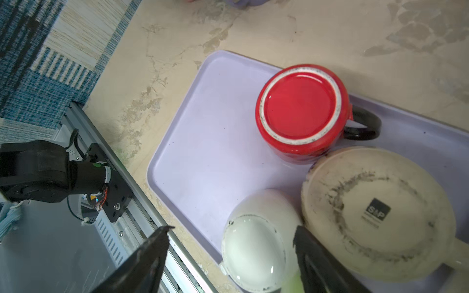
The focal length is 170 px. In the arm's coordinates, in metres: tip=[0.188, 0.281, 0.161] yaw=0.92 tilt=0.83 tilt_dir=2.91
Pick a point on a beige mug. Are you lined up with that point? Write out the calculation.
Beige mug: pixel (375, 218)
Where the gripper would land if lowered vertically: (250, 226)
Gap right in the image ~ 0.085 m
Gap up in the image ~ 0.008 m
Image right, in the arm's axes = (cos(yaw), sin(yaw)) = (cos(0.92), sin(0.92)) = (0.606, 0.796)
Image up, in the arm's axes = (-sin(yaw), cos(yaw)) = (-0.796, 0.606)
Move = gap right * image right + gap up * image up = 0.085 * (0.606, 0.796) + 0.008 * (-0.796, 0.606) = (0.045, 0.073) m
Goal = tip + move = (0.188, 0.281) + (0.045, 0.073) = (0.233, 0.354) m
Length of the move = sqrt(0.045**2 + 0.073**2) = 0.086 m
Lined up (within 0.02 m)? 0.086 >= 0.02, so no
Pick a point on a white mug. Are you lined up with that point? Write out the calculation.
White mug: pixel (256, 251)
Where the gripper would land if lowered vertically: (250, 226)
Gap right in the image ~ 0.004 m
Gap up in the image ~ -0.016 m
Image right, in the arm's axes = (cos(yaw), sin(yaw)) = (cos(0.92), sin(0.92)) = (0.606, 0.796)
Image up, in the arm's axes = (-sin(yaw), cos(yaw)) = (-0.796, 0.606)
Move = gap right * image right + gap up * image up = 0.004 * (0.606, 0.796) + (-0.016) * (-0.796, 0.606) = (0.015, -0.007) m
Goal = tip + move = (0.188, 0.281) + (0.015, -0.007) = (0.203, 0.274) m
Length of the move = sqrt(0.015**2 + (-0.007)**2) = 0.017 m
Lined up (within 0.02 m)? 0.017 < 0.02, so yes
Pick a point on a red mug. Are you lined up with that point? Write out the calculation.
Red mug: pixel (299, 109)
Where the gripper would land if lowered vertically: (250, 226)
Gap right in the image ~ 0.045 m
Gap up in the image ~ 0.092 m
Image right, in the arm's axes = (cos(yaw), sin(yaw)) = (cos(0.92), sin(0.92)) = (0.606, 0.796)
Image up, in the arm's axes = (-sin(yaw), cos(yaw)) = (-0.796, 0.606)
Move = gap right * image right + gap up * image up = 0.045 * (0.606, 0.796) + 0.092 * (-0.796, 0.606) = (-0.046, 0.092) m
Goal = tip + move = (0.188, 0.281) + (-0.046, 0.092) = (0.142, 0.373) m
Length of the move = sqrt((-0.046)**2 + 0.092**2) = 0.103 m
Lined up (within 0.02 m)? 0.103 >= 0.02, so no
